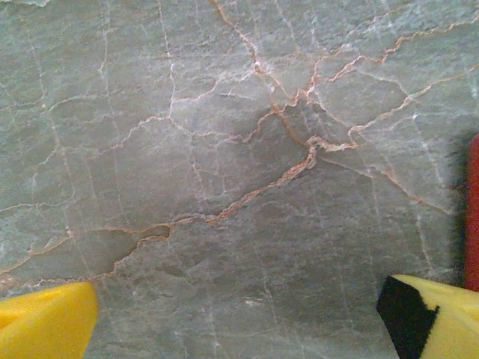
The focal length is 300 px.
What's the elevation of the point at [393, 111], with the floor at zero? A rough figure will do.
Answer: 0 inches
